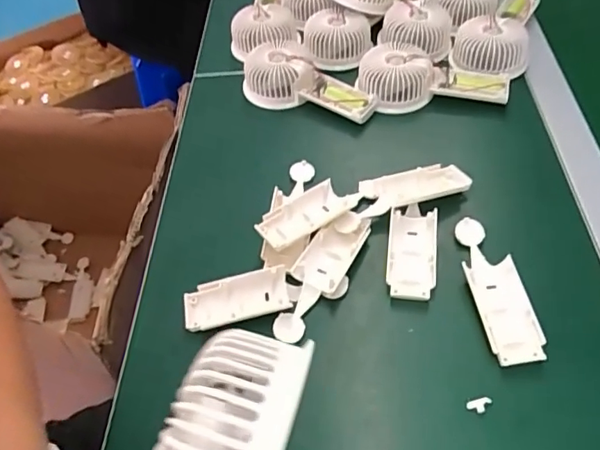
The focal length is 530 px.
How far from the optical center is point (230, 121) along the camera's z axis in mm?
581

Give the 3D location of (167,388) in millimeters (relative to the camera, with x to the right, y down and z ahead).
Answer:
(-177, 218, 711)

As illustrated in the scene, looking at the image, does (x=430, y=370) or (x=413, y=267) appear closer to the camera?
(x=430, y=370)

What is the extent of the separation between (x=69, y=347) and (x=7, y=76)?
1458 mm

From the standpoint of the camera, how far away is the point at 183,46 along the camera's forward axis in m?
1.13

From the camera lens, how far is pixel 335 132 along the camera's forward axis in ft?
1.86

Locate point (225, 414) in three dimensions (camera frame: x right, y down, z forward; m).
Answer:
(-0.027, 0.069, 0.194)

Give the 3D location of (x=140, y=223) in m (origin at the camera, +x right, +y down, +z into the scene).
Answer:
(-0.187, -0.001, 0.621)

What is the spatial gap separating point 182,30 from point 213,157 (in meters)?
0.65

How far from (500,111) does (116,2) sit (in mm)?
930

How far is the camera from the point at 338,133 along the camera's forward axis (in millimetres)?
565

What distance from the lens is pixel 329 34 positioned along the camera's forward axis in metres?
0.61

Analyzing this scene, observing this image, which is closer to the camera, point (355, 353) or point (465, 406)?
point (465, 406)

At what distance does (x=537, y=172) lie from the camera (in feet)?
1.69

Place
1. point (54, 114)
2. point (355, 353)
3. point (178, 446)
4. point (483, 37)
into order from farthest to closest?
point (54, 114) > point (483, 37) > point (355, 353) > point (178, 446)

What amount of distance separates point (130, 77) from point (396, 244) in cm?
110.5

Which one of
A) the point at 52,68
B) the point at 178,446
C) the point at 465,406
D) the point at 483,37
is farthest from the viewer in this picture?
the point at 52,68

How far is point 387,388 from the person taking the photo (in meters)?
0.40

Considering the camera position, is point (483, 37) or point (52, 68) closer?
point (483, 37)

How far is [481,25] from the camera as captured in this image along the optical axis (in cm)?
59.2

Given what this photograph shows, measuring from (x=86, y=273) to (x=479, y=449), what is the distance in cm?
91.3

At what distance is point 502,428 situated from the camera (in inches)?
14.58

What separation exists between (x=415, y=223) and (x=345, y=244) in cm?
6.6
